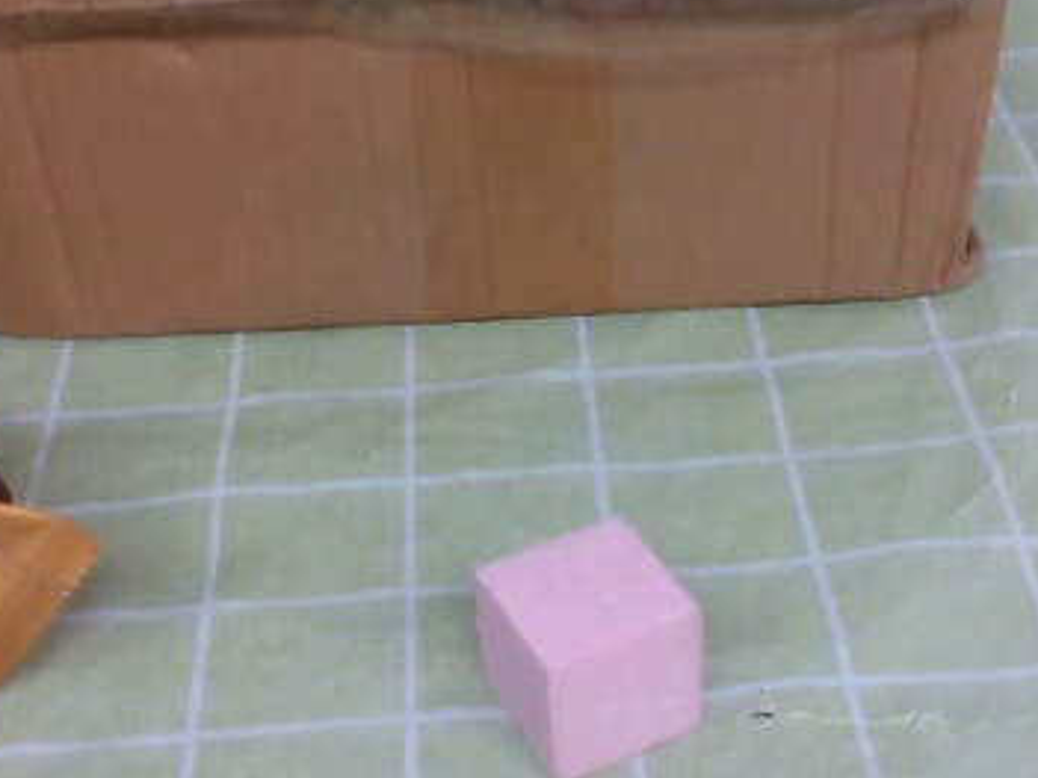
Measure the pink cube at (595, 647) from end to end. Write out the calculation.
Real size: about 4.8 cm
Edge pixels: (552, 544), (638, 748)
Size in the image = sqrt((638 - 552)^2 + (748 - 544)^2) = 221 px
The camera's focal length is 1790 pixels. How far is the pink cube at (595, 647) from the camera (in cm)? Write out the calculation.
Distance from the camera = focal length * real size / size in the image = 1790 * 4.8 / 221 = 38.9 cm
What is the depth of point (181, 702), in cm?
40.2
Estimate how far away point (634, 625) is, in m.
0.370
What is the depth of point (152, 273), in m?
0.500
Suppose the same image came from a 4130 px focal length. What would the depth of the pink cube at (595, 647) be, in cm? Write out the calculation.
Distance from the camera = focal length * real size / size in the image = 4130 * 4.8 / 221 = 89.7 cm
